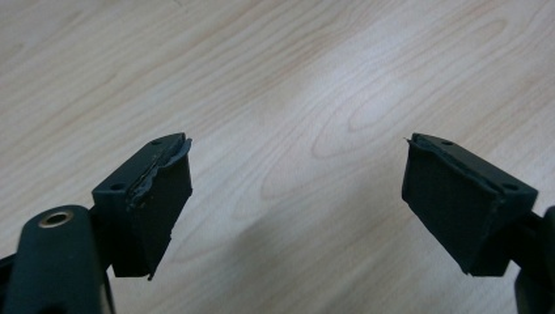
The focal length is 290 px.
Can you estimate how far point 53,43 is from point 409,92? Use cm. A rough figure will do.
25

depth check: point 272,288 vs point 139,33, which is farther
point 139,33

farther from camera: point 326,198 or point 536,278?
point 326,198

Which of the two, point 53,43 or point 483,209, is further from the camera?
point 53,43

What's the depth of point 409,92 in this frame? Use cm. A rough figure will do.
14

